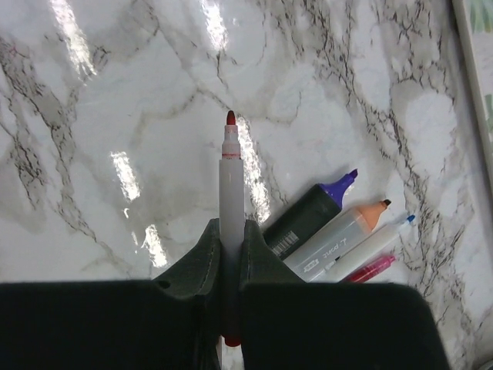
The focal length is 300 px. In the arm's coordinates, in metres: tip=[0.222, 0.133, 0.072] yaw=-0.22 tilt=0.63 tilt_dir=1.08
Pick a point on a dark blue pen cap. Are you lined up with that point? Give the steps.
Dark blue pen cap: at (336, 189)
Spot straight below the gripper: (222, 192)
Gap right in the image ≈ 0.077 m
Gap up in the image ≈ 0.001 m
Image right, in the arm's axes = (cos(yaw), sin(yaw)) = (cos(-0.22), sin(-0.22)) = (0.976, -0.218)
Image up, in the arm's axes = (-sin(yaw), cos(yaw)) = (0.218, 0.976)
Move = gap right × image right + gap up × image up = 0.077 × (0.976, -0.218) + 0.001 × (0.218, 0.976) = (0.075, -0.016) m
Goal = tip + move = (0.222, 0.133) + (0.075, -0.016) = (0.297, 0.117) m
Length of the move = √(0.075² + (-0.016)²) = 0.077 m
Lined up (within 0.02 m)? 0.077 ≥ 0.02, so no
